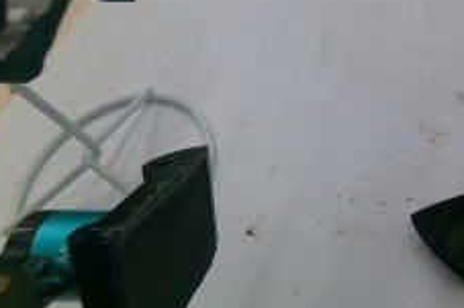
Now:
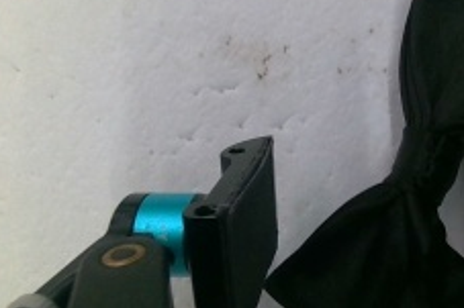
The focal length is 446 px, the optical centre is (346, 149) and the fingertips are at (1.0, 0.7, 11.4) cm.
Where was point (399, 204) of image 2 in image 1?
out of view
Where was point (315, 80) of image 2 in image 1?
[458, 149]
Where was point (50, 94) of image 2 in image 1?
[329, 124]
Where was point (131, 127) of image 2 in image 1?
[363, 147]
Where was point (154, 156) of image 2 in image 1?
[369, 162]
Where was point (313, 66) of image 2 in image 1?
[459, 143]
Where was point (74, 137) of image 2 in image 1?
[334, 144]
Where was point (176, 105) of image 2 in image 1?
[387, 143]
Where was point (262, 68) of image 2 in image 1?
[433, 137]
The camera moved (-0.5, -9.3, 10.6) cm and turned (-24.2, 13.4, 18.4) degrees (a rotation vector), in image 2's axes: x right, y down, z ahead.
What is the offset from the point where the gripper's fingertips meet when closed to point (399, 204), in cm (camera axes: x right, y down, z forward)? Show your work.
In image 1: out of view, so can't triangulate
Estimated depth ≈ 10.4 cm
Right of the camera = (x - centre x) * depth / focal length = (399 - 346) * 10.4 / 446 = 1.2 cm
Down from the camera = (y - centre y) * depth / focal length = (204 - 149) * 10.4 / 446 = 1.3 cm
From the fingertips = (right, down, depth) - fingertips = (1.2, 1.3, 10.4) - (1.0, 0.7, 11.4) = (0.2, 0.6, -1.0) cm
Is that point where the fingertips would close? yes
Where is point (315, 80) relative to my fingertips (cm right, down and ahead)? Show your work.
In image 1: (458, 149)
Lens distortion: small
Without the rotation = (458, 149) rotated by (24.2, -13.4, -18.4) degrees = (319, -68)
Disparity in y = -68 - 80 = -148 px
Pixels from centre = -68 - 149 = -217 px
Depth = (focal length * move down - pixels from centre * move ahead) / disparity = (446 * (-9.3) - (-217) * 10.6) / (-148) = (-4147.8 - (-2300.2)) / (-148) = -1847.6 / (-148) = 12.5 cm
Right of the camera = (x - centre x) * depth / focal length = (315 - 346) * 12.5 / 446 = -0.9 cm
Down from the camera = (y - centre y) * depth / focal length = (80 - 149) * 12.5 / 446 = -1.9 cm
From the fingertips = (right, down, depth) - fingertips = (-0.9, -1.9, 12.5) - (1.0, 0.7, 11.4) = (-1.9, -2.6, 1.1) cm
Is that point where the fingertips would close? no
